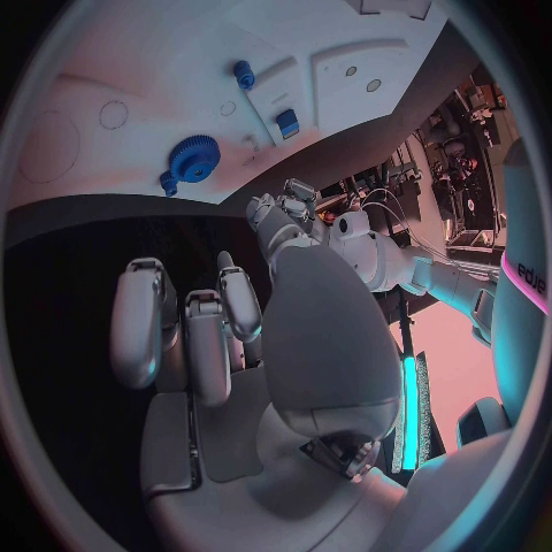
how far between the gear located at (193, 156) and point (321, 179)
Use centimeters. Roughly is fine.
roughly 45 cm
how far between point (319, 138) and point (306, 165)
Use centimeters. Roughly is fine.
roughly 10 cm
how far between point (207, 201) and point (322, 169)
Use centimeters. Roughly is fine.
roughly 32 cm
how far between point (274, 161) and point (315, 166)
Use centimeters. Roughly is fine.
roughly 15 cm
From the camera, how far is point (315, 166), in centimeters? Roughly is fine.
Close to 34 cm.
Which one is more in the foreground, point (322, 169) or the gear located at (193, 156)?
The gear located at (193, 156), by the look of it.
